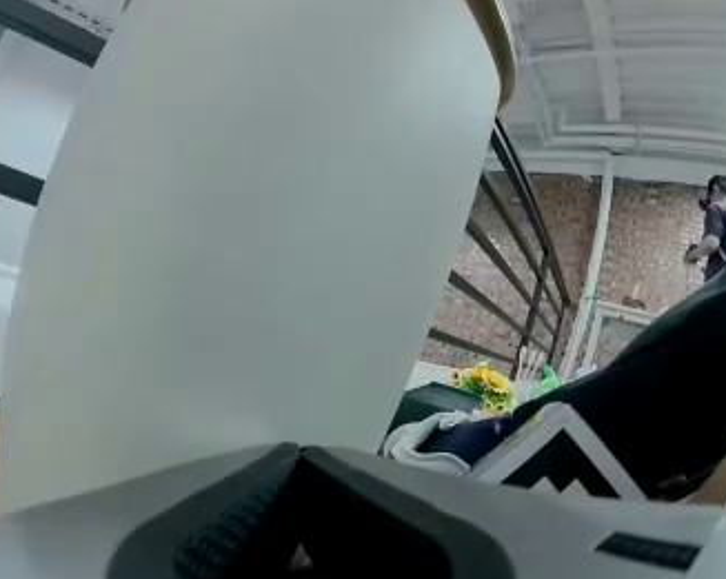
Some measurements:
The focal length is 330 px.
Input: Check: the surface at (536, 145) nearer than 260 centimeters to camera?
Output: no
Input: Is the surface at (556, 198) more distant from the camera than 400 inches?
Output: no
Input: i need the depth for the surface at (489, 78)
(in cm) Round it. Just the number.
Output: 18
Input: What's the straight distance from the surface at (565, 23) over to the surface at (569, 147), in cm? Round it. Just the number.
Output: 182
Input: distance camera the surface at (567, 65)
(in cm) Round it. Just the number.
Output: 312
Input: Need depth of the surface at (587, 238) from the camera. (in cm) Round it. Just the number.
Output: 412
